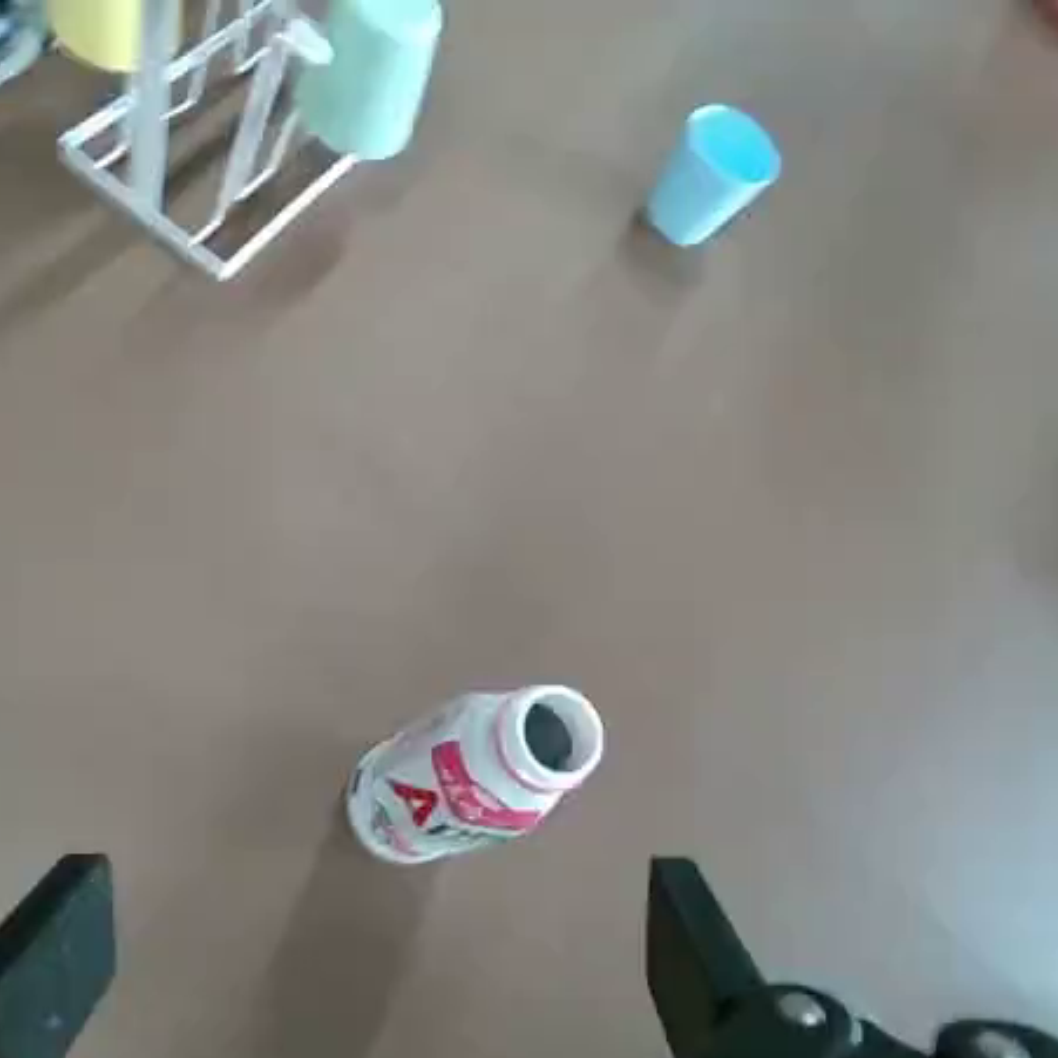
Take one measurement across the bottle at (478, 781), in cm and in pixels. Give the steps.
Physical size: about 6.2 cm
Opposite edges: (455, 697), (495, 842)
Size in pixels = sqrt((495 - 455)^2 + (842 - 697)^2) = 150 px
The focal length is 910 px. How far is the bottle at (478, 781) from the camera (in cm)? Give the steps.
Depth = focal length * physical size / size in pixels = 910 * 6.2 / 150 = 37.6 cm
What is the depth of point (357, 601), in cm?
54.0
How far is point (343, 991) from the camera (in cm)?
46.0
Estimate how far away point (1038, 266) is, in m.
0.93
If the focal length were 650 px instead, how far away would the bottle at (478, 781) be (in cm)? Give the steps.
Depth = focal length * physical size / size in pixels = 650 * 6.2 / 150 = 26.9 cm
